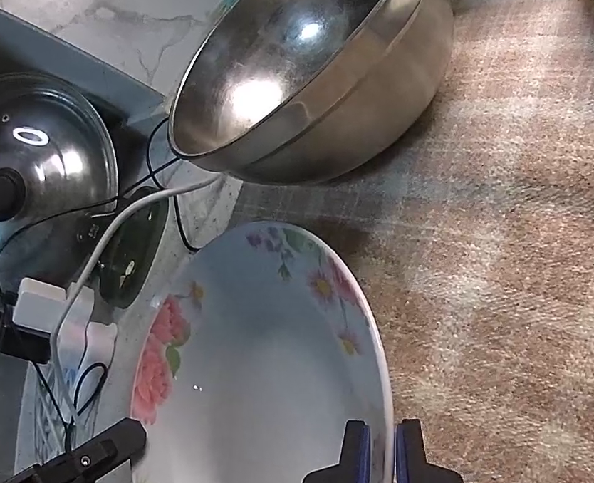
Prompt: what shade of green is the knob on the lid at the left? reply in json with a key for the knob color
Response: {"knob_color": "black"}

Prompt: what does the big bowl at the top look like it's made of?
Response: shiny metal, likely stainless steel

Prompt: Note to self: check how much farther the point at [311, 181] is from the camera than the point at [443, 321]. Give it in cm.
Response: 4.3cm

Prompt: Give me the depth of the steel bowl at [309, 60]. Give it in cm.
Response: 21.9cm

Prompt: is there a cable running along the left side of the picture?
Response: yes, there are cables on the left side.

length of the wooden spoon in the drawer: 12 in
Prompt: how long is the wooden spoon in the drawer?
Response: the wooden spoon in the drawer is 12 in long.

